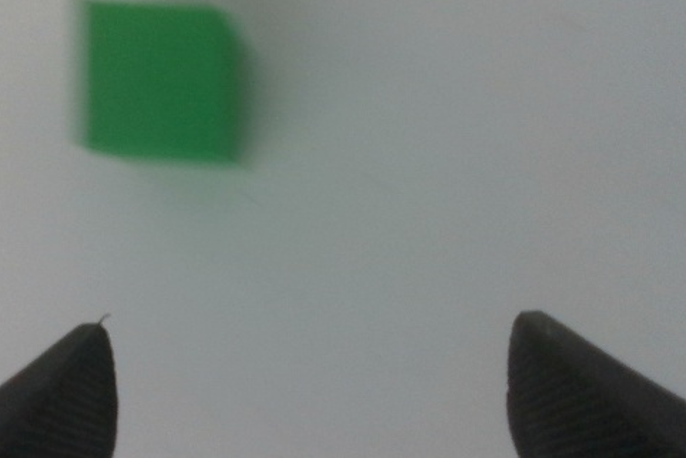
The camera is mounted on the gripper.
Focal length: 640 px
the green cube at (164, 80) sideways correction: 4 cm left
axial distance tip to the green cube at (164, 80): 11 cm
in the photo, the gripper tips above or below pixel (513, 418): above
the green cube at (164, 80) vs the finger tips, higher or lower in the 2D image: higher
